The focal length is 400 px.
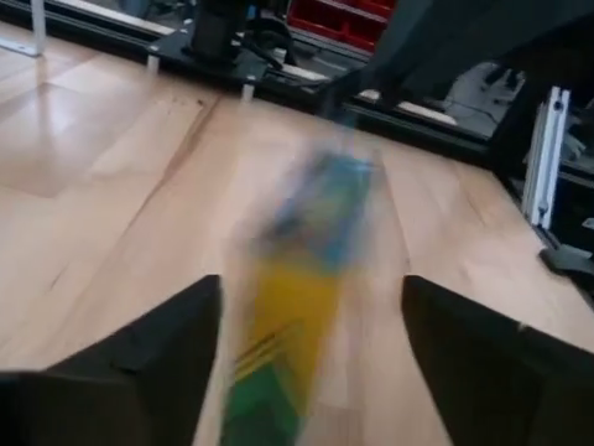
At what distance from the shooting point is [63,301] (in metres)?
0.177

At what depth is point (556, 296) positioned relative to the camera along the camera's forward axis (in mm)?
308

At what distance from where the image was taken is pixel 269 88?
453 mm

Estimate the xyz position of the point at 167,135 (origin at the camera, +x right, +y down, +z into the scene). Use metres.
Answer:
(-0.108, -0.073, 0.330)

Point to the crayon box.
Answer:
(297,279)

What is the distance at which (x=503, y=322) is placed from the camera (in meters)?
0.077

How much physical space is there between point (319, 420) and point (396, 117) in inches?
15.87

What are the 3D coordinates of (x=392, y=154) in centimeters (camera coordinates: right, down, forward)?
(10.4, -7.5, 44.2)

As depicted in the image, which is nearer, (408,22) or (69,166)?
(408,22)

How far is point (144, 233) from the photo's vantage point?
0.229 m

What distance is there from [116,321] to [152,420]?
0.424 feet

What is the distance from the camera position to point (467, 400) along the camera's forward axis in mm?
79

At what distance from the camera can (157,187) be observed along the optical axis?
0.269 metres

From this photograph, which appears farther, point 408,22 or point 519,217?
point 519,217

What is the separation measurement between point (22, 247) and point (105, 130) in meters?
0.140

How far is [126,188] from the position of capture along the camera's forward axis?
0.257 metres

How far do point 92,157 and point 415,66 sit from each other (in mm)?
254
